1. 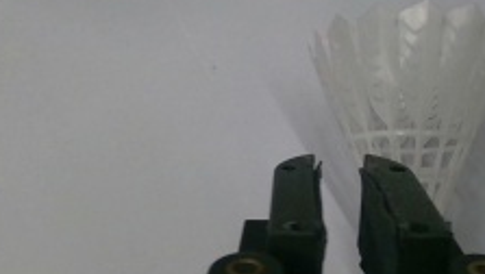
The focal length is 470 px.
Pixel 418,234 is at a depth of 7.3 centimeters.
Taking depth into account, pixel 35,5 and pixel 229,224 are 15.3 centimeters apart.
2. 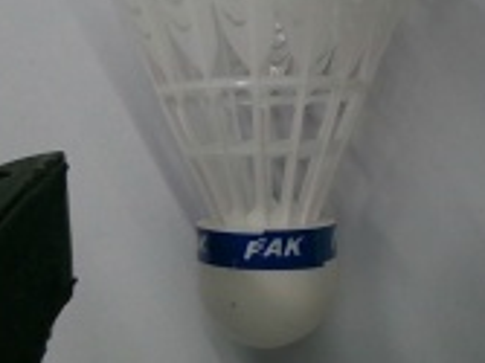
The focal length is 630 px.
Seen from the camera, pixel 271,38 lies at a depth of 9.5 centimeters.
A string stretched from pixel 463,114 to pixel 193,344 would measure 7.3 centimeters.
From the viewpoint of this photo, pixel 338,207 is 13.2 centimeters away.
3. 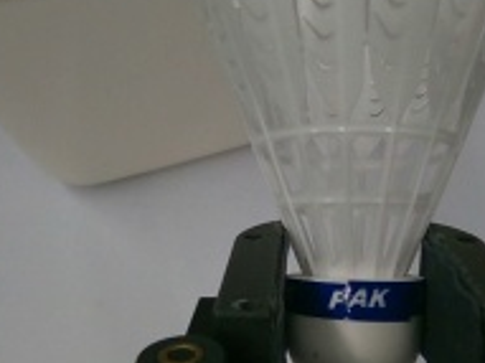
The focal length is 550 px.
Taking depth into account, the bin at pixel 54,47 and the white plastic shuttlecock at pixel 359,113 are 16.6 centimeters apart.
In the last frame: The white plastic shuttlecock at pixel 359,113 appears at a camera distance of 8.2 centimeters.
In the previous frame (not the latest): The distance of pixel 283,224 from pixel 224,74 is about 2.7 centimeters.
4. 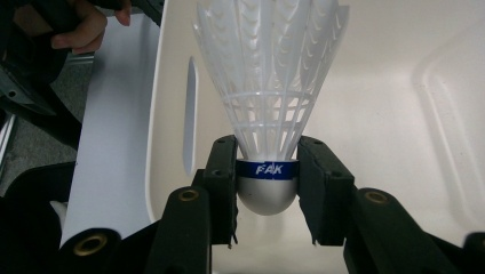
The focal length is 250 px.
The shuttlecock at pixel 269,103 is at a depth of 8.4 centimeters.
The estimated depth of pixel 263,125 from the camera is 8.6 centimeters.
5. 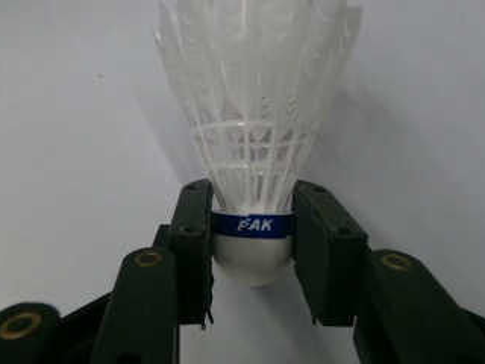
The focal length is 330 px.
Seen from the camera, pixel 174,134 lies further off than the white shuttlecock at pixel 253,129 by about 5.9 centimeters.
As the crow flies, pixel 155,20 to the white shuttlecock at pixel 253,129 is 11.2 centimeters.
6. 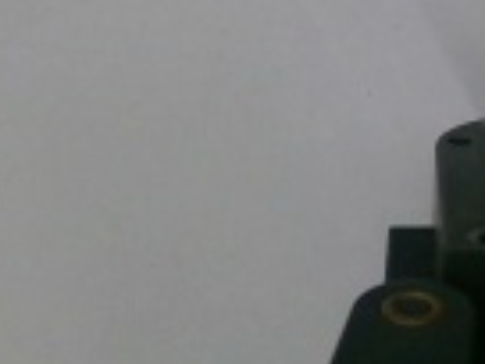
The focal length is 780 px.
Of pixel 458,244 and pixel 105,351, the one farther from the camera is pixel 105,351.
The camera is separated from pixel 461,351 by 6.1 centimeters.
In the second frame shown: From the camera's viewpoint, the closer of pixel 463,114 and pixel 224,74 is pixel 224,74.
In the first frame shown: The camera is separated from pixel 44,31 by 23.3 centimeters.
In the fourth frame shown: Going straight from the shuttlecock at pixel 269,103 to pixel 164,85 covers 6.5 centimeters.
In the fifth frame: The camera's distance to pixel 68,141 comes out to 14.2 centimeters.
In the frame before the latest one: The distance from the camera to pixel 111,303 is 5.4 centimeters.
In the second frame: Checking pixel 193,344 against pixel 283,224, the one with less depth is pixel 283,224.
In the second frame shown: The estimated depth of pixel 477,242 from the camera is 12.5 centimeters.
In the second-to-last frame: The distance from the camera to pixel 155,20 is 15.9 centimeters.
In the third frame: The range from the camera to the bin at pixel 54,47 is 21.8 centimeters.
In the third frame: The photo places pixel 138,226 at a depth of 31.3 centimeters.
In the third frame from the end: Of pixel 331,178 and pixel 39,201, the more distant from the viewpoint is pixel 39,201.
